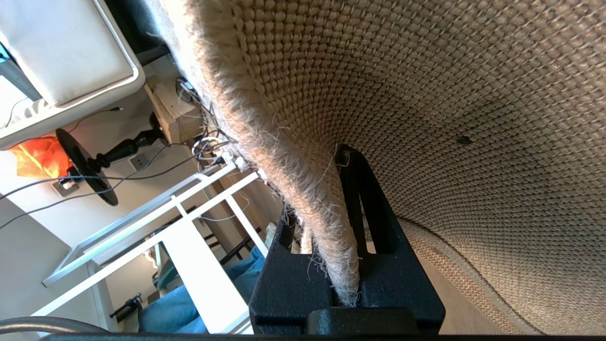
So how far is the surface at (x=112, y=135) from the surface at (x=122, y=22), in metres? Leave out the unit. 0.59
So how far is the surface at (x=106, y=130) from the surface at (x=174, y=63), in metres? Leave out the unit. 0.68
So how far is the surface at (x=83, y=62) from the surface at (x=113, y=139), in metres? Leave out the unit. 0.71
